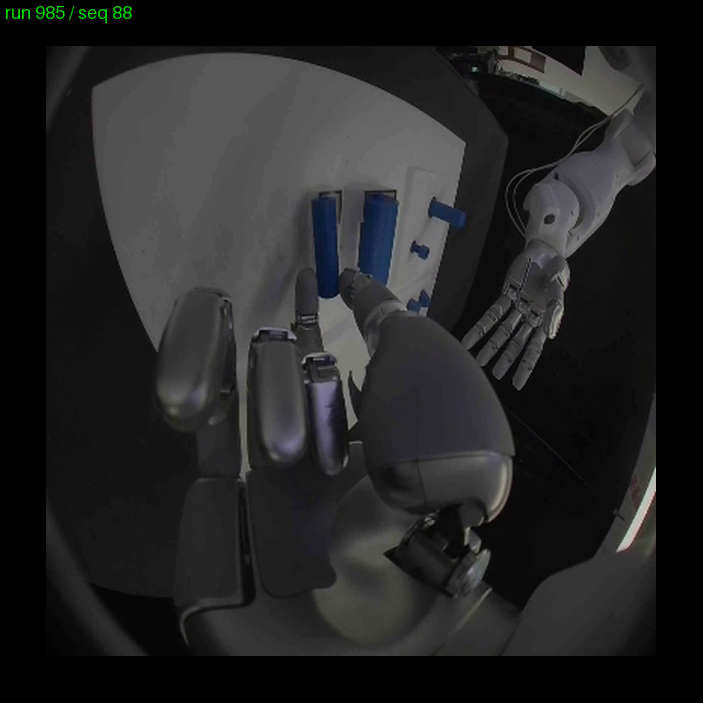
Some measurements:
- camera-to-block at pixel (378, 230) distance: 144 mm
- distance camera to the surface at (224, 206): 91 mm
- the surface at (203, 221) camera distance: 87 mm
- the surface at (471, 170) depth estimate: 288 mm
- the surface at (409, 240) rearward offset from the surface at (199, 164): 165 mm
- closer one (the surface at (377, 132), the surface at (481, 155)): The surface at (377, 132)
